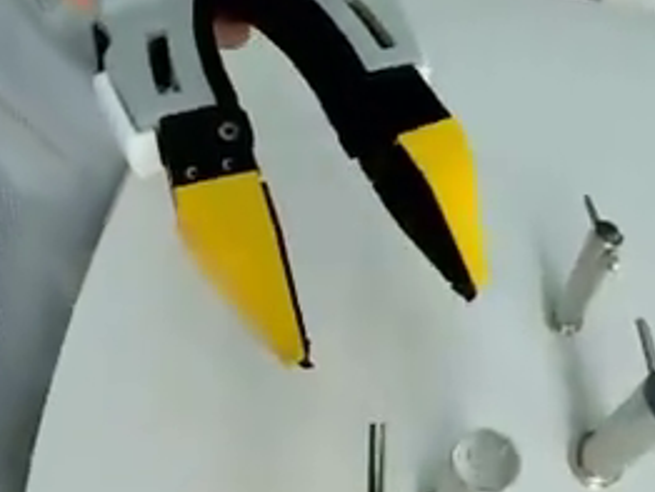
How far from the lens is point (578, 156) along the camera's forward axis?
0.30 meters

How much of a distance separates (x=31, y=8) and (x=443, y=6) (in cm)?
34.9

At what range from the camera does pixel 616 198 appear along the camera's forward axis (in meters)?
0.28

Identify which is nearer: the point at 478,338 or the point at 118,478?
the point at 118,478

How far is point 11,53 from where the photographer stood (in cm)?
27.1

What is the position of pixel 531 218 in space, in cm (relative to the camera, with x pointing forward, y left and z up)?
(26.9, -10.7, 1.8)

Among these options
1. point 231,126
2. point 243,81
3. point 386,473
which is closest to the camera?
point 231,126

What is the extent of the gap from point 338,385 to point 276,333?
0.11 meters

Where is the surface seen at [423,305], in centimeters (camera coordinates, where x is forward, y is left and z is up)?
(23.5, -4.3, -2.6)

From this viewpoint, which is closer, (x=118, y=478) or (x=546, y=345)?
(x=118, y=478)

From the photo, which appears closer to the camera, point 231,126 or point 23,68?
point 231,126

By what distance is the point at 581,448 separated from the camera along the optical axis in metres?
0.18

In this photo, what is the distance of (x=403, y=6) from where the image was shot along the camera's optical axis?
45.9cm

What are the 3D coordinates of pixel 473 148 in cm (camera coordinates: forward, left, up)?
(30.9, -8.7, 6.1)

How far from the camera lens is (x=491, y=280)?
0.793 feet

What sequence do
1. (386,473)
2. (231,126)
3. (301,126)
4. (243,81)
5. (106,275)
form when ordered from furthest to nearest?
(243,81), (301,126), (106,275), (386,473), (231,126)

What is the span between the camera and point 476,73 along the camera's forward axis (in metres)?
0.37

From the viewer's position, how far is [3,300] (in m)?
0.26

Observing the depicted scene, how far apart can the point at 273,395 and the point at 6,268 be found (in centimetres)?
18.2

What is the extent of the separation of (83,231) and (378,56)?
242 mm

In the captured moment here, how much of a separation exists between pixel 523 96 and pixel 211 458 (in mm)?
307

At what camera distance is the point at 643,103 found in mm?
349

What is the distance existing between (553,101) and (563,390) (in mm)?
228
